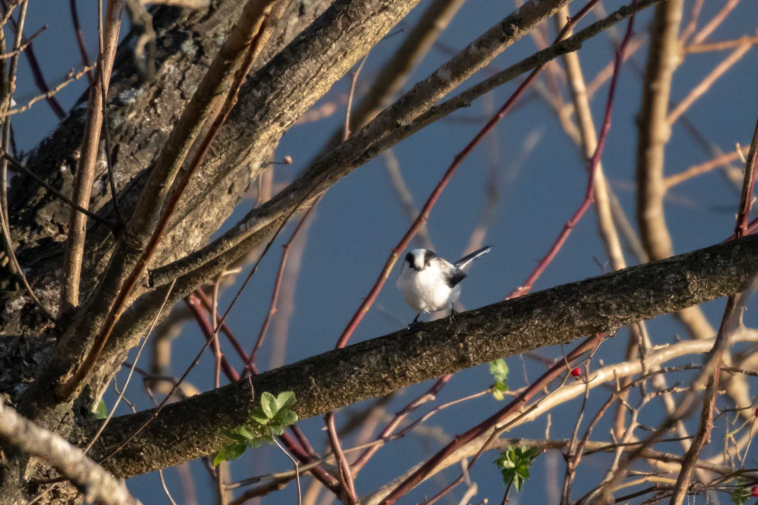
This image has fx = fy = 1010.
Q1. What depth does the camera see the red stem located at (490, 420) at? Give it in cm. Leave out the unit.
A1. 69.6

